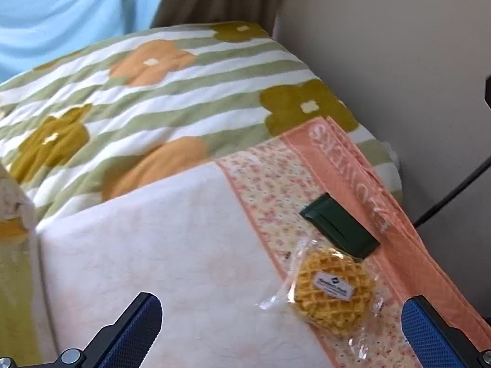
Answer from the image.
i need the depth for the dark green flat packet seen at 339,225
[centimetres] about 34.0 centimetres
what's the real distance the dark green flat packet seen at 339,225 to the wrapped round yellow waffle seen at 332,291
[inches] about 3.7 inches
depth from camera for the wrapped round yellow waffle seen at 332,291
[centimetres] about 27.2 centimetres
